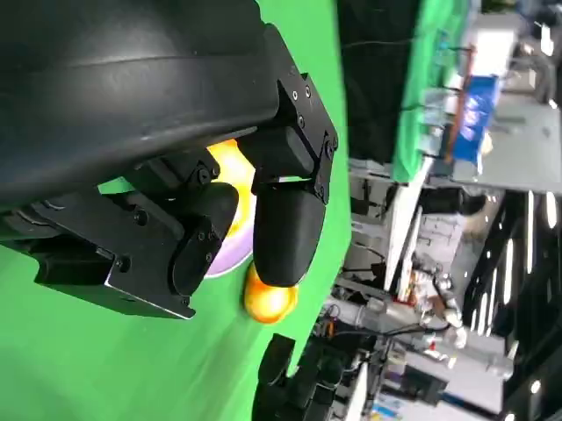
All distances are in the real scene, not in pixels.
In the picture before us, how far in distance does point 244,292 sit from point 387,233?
948 mm

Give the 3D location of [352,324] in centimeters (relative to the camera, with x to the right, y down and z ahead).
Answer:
(49.8, 84.7, 257.5)

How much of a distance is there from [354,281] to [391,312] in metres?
0.347

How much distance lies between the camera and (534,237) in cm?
343.9

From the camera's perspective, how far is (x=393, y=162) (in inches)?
40.39

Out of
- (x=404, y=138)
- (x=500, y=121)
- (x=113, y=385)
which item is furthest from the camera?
(x=500, y=121)

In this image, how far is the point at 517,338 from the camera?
332.3cm

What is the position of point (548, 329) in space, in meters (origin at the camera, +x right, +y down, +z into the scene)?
(2.348, 1.057, 3.055)

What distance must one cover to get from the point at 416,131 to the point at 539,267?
131.54 inches

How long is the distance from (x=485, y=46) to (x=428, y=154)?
1.148 m

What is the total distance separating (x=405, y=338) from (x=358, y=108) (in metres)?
2.104

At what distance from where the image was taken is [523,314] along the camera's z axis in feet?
11.038

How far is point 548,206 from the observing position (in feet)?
11.147

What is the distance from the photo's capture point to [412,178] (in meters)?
1.051

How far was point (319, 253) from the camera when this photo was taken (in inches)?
25.44

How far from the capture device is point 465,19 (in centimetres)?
123.0

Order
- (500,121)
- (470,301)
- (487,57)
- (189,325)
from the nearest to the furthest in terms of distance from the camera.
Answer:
(189,325), (500,121), (487,57), (470,301)

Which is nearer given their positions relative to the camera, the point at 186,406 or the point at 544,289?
the point at 186,406

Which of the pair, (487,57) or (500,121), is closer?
(500,121)

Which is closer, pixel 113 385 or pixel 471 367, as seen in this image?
pixel 113 385

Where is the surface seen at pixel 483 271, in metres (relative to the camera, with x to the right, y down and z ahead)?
(2.113, 0.641, 3.672)

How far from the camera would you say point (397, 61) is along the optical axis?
813 mm

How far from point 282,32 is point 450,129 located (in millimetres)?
798
